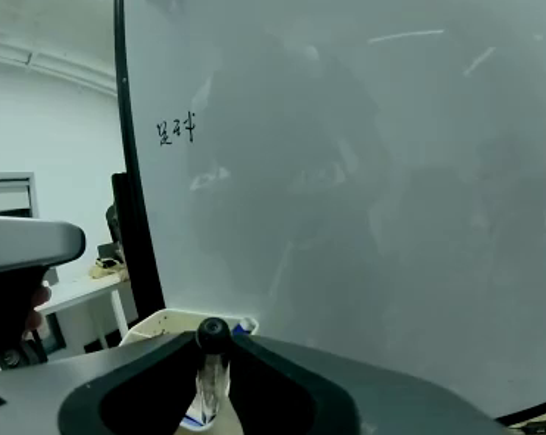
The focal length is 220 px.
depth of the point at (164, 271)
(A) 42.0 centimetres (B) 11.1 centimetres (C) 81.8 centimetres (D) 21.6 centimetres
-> D
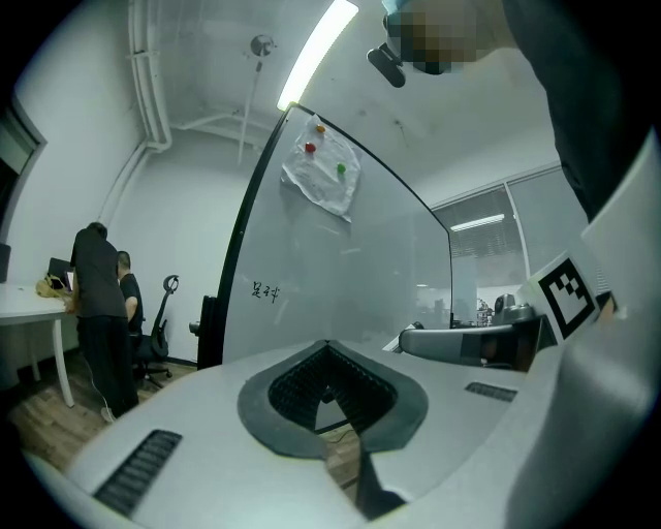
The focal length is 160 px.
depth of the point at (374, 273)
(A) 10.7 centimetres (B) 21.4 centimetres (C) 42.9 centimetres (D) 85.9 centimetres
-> C
